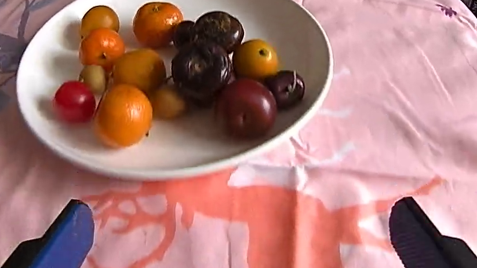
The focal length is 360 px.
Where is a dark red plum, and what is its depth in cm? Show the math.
Location: (245, 108)
Endpoints: (223, 122), (273, 96)
Span in the image = √((273 − 223)² + (122 − 96)²) = 56 px
Physical span ≈ 3.6 cm
Depth = focal length × physical span / span in the image = 360 × 3.6 / 56 = 23.1 cm
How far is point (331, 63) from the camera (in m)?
0.263
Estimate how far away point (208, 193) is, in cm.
22.0
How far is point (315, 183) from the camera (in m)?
0.225
